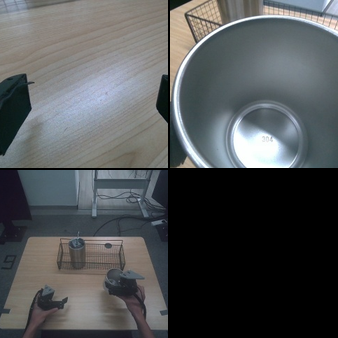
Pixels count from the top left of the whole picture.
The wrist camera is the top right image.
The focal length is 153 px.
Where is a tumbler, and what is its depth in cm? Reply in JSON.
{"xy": [240, 8], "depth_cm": 26.1}
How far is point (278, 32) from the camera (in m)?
0.091
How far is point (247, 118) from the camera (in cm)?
12.4
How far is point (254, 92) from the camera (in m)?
0.119
